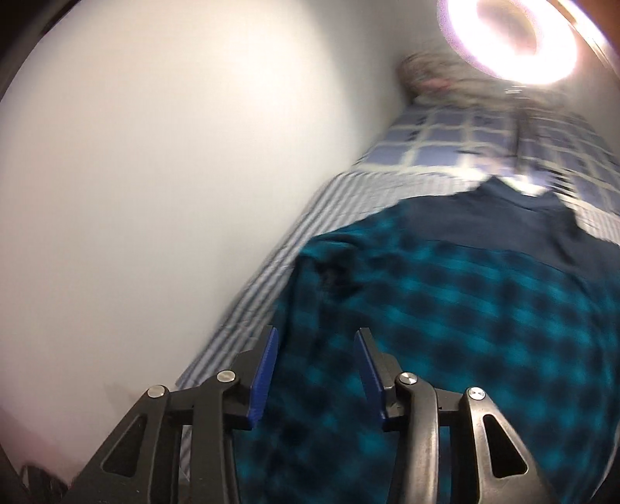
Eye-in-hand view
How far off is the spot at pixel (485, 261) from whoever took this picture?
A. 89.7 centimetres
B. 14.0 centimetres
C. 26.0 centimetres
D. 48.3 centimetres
C
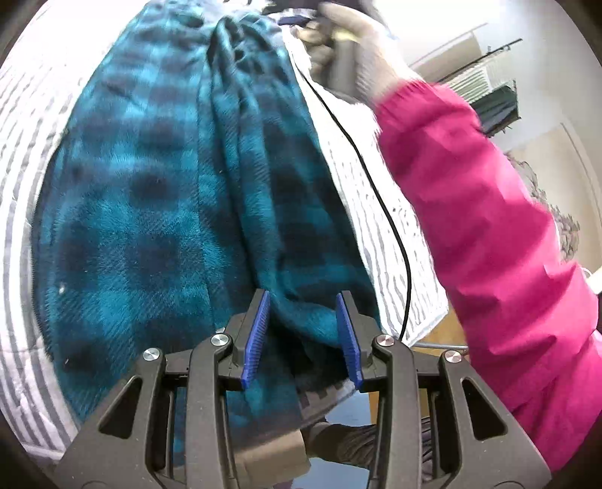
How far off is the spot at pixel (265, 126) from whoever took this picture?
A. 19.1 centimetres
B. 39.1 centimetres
A
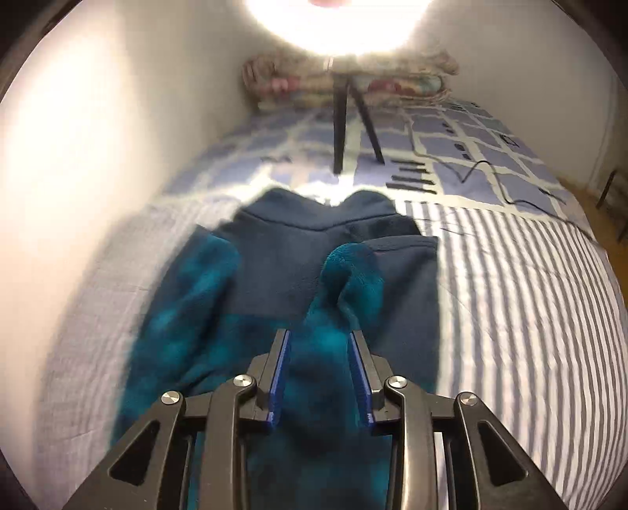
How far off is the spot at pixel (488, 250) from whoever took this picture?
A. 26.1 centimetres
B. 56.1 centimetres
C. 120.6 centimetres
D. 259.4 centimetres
A
